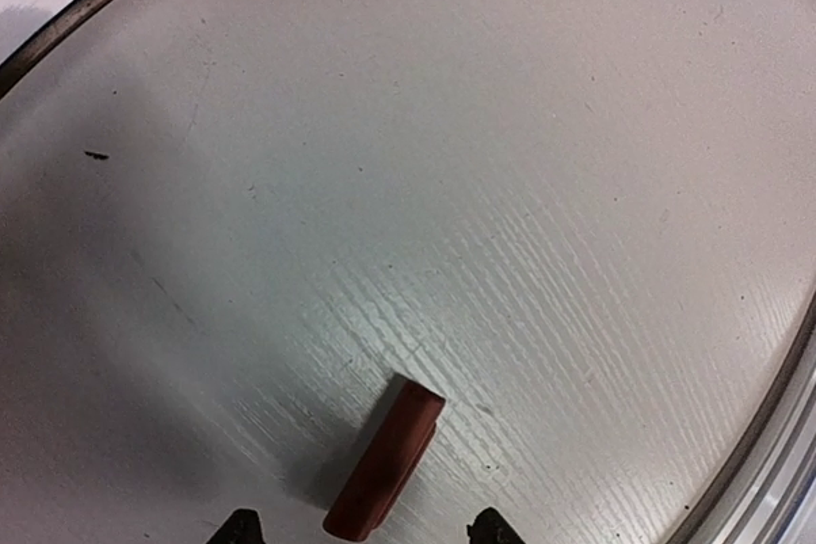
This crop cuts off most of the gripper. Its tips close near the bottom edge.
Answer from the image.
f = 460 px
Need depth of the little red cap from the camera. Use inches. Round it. ~4in
